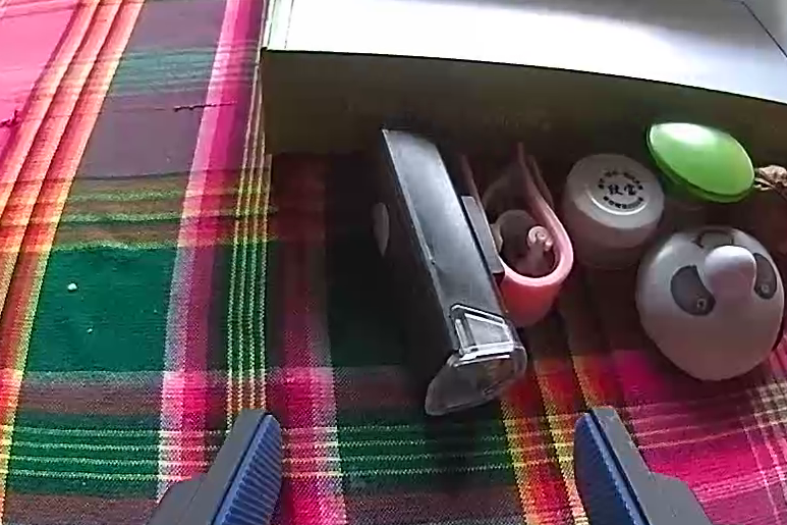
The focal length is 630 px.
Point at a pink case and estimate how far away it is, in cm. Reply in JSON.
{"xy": [536, 252], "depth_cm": 14.8}
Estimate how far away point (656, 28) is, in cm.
25.4
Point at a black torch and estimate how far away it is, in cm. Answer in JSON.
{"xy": [449, 272], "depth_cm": 12.6}
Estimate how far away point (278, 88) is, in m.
0.155
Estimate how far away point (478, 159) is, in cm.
18.0
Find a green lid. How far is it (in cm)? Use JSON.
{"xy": [700, 162], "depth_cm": 15.3}
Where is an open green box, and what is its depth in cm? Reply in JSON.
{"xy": [561, 99], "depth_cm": 16.5}
